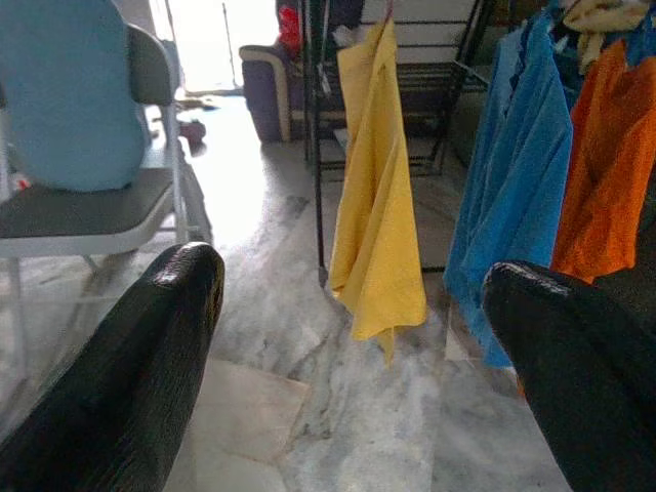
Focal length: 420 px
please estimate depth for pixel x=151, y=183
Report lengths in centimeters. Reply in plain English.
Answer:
97.5 centimetres or so.
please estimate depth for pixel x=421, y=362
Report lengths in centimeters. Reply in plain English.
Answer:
104.4 centimetres or so.
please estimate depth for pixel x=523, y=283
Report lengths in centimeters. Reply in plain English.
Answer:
8.8 centimetres or so.
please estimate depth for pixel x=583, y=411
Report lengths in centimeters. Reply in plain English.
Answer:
6.9 centimetres or so.
